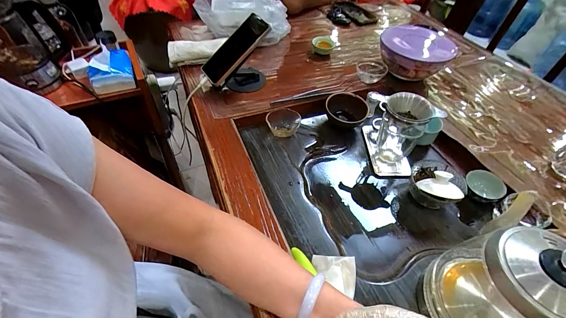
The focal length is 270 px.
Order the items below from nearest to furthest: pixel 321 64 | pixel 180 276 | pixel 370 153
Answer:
pixel 180 276 < pixel 370 153 < pixel 321 64

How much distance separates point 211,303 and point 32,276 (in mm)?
336

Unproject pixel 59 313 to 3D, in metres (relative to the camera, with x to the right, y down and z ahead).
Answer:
(-0.174, 0.120, 0.213)

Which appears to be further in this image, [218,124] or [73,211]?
[218,124]

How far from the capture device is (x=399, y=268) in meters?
0.403

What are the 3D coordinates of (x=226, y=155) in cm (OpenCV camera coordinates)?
(-10.0, -0.7, 48.7)

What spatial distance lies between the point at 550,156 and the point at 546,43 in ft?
6.170

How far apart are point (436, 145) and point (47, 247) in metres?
0.606

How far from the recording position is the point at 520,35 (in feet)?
6.133

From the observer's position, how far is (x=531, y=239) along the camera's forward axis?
282 millimetres

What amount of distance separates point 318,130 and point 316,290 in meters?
0.344

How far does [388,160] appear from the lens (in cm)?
54.3

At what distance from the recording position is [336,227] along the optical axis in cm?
44.5

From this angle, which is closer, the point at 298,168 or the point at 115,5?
the point at 298,168

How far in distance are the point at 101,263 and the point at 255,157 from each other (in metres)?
0.301

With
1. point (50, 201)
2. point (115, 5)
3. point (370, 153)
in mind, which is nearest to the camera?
point (50, 201)

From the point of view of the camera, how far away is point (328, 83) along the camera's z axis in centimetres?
63.4

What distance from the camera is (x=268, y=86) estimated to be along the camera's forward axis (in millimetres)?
618

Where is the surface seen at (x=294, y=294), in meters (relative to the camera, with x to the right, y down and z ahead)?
(0.013, 0.147, 0.296)

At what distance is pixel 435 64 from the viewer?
0.626m

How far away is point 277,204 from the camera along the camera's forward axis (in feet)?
1.487

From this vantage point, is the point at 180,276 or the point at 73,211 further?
the point at 180,276

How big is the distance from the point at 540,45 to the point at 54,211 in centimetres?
252.6
